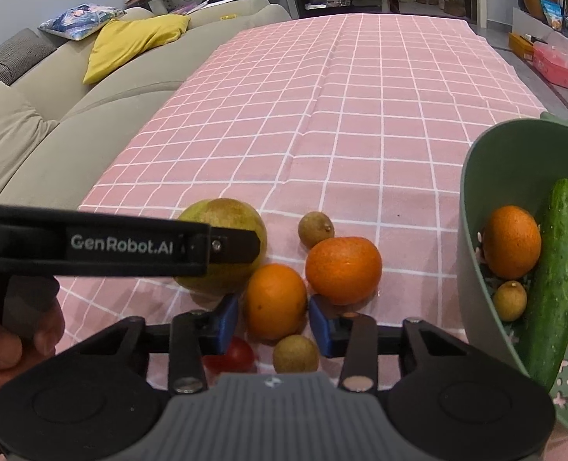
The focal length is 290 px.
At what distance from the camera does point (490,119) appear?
Approx. 25.7 cm.
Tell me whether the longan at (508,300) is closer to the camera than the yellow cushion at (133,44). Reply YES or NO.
YES.
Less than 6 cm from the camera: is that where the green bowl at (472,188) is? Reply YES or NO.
NO.
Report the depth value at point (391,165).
Approx. 24.3 cm.
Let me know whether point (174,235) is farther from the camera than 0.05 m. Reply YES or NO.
YES.
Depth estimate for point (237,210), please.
Approx. 16.6 cm.
